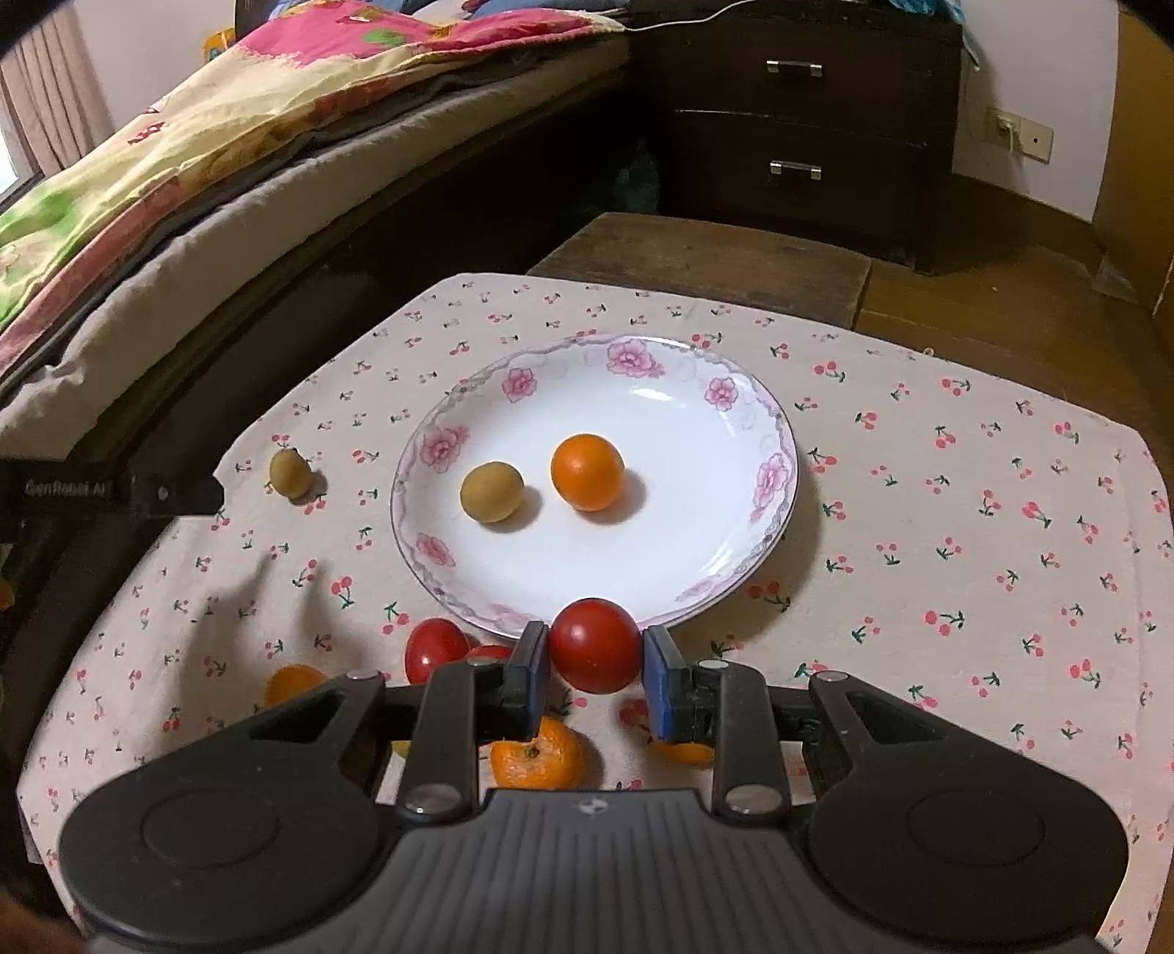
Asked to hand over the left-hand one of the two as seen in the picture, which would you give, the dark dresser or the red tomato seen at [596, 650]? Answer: The red tomato.
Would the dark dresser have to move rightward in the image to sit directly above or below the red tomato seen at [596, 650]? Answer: No.
